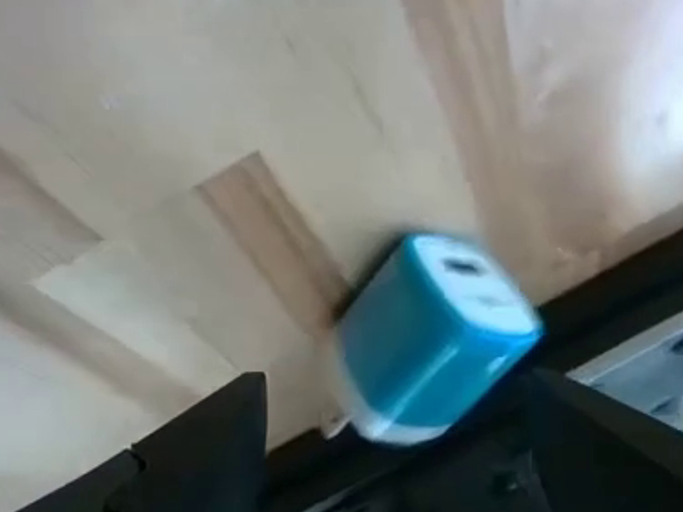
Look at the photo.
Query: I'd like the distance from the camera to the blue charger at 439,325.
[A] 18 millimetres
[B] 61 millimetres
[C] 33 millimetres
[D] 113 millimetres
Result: D
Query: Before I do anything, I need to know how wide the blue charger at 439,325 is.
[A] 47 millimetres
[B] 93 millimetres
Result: A
